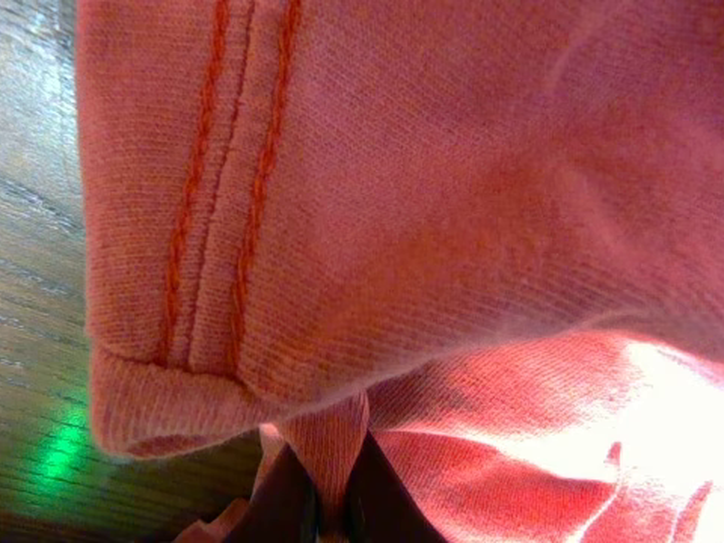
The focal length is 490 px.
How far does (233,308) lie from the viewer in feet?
0.197

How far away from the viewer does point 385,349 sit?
0.063 m

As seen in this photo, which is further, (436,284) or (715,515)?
(715,515)

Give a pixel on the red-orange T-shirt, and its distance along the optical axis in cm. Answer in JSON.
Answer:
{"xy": [478, 180], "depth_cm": 6.4}

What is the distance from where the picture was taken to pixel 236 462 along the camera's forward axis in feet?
0.368

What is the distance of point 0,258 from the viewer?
0.232ft

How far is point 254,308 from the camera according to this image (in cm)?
6.0

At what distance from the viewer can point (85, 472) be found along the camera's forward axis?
0.360 ft

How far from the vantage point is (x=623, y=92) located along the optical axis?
0.064 m

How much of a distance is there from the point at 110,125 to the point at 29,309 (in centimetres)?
4.3

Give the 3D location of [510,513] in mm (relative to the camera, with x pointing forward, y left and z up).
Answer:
(132, -39, -64)

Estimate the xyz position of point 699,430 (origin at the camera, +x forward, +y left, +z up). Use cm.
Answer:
(11.5, -7.6, -3.6)

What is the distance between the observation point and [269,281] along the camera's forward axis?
60 mm

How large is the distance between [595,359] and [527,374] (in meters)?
0.013

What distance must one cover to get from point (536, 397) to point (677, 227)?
42mm

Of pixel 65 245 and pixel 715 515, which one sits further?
pixel 715 515
